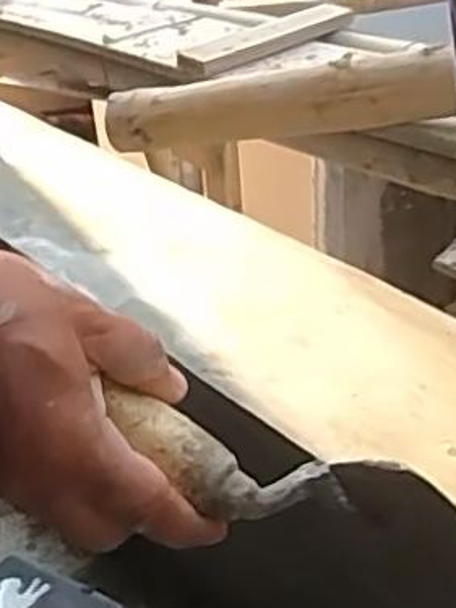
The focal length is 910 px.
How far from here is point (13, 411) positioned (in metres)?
0.31

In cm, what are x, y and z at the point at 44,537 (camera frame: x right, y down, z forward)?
(-13.0, 16.6, 64.3)

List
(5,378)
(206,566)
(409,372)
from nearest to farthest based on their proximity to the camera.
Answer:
(5,378) < (409,372) < (206,566)

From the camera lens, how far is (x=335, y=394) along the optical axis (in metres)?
0.44

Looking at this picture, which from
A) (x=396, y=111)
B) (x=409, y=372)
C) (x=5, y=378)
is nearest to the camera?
(x=5, y=378)

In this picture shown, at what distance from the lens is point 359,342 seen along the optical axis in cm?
47.1

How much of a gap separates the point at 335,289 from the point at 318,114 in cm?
41.2

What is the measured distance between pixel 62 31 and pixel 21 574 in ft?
3.12

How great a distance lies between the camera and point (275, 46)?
1.13 m

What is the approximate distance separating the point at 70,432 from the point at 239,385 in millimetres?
144

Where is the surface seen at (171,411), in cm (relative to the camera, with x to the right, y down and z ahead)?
(-2.2, 4.2, 35.7)

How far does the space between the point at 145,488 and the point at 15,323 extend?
0.07 m

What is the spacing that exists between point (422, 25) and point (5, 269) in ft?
4.25

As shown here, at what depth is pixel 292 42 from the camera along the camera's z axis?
3.715 ft

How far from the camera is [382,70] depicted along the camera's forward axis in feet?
2.80

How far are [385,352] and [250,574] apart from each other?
0.17 meters

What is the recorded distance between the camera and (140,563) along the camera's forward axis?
1.933ft

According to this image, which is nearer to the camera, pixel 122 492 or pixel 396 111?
pixel 122 492

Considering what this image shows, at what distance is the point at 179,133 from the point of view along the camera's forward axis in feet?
3.04

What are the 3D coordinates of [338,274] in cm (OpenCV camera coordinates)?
(6.4, -1.7, 52.9)

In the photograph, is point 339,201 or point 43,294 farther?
point 339,201

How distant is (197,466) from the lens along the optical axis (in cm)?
34.5
